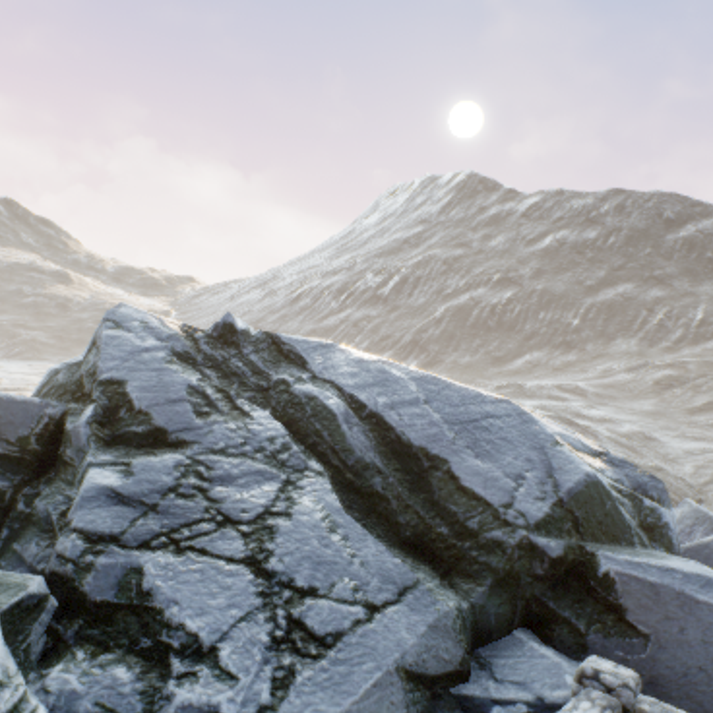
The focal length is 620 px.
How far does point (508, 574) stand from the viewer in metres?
10.5

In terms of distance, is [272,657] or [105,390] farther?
[105,390]

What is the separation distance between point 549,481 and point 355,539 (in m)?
4.48

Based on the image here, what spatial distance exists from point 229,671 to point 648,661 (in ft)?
22.4

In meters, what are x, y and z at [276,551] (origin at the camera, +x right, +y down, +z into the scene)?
(-1.23, 2.99, 9.23)

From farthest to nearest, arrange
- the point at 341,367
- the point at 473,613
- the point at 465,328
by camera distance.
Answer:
1. the point at 465,328
2. the point at 341,367
3. the point at 473,613

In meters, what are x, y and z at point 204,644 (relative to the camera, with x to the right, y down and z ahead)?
(-1.96, 3.74, 7.76)

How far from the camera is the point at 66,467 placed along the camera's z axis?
1243cm

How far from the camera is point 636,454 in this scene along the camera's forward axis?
124 ft

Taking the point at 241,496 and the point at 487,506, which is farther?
the point at 487,506

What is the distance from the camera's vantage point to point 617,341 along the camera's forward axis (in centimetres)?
7301

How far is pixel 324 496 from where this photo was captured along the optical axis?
34.6 ft

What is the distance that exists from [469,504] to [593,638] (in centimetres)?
294

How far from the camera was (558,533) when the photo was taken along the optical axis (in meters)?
11.3

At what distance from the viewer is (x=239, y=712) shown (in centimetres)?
703

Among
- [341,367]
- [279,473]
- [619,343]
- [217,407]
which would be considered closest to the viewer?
[279,473]

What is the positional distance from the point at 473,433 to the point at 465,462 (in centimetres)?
103

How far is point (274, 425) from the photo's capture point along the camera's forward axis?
12204mm

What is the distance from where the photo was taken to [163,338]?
47.0ft

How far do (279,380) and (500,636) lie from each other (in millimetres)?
6848

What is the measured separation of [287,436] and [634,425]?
42170mm

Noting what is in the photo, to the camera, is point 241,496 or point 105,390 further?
point 105,390

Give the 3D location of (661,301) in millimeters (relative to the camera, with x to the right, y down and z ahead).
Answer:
(37343, -6365, 77164)
